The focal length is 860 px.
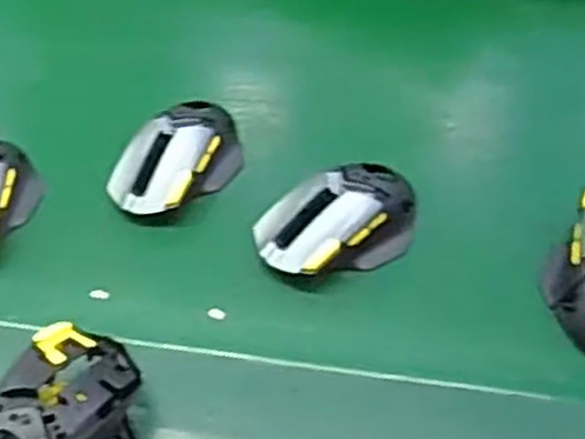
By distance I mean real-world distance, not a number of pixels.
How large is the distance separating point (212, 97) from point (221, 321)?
46.6 cm

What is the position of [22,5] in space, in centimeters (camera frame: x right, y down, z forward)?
(-30.6, -24.2, 93.5)

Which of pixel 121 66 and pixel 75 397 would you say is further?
pixel 121 66

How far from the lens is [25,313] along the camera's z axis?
569 mm

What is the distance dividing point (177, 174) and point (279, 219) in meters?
0.08

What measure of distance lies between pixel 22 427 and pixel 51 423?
1.6cm

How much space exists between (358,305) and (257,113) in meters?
0.45

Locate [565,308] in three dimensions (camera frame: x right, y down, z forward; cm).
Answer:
(16.5, 5.2, 55.7)

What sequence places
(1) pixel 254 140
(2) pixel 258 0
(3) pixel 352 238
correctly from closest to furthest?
1. (3) pixel 352 238
2. (2) pixel 258 0
3. (1) pixel 254 140

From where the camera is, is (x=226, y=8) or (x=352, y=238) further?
(x=226, y=8)

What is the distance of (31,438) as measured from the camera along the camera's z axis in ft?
1.44

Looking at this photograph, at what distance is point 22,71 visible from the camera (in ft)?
3.16

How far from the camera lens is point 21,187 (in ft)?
2.06

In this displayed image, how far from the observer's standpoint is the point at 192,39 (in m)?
0.95

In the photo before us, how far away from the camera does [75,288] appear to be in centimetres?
57.8

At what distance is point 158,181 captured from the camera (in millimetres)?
598

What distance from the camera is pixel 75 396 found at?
0.46m

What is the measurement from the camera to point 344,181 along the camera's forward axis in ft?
1.93

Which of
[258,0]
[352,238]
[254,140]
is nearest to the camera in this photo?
[352,238]

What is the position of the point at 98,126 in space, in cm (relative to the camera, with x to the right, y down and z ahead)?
(-22.8, -10.8, 98.8)

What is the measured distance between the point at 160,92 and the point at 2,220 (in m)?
0.40

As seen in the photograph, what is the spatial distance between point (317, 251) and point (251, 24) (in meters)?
0.44
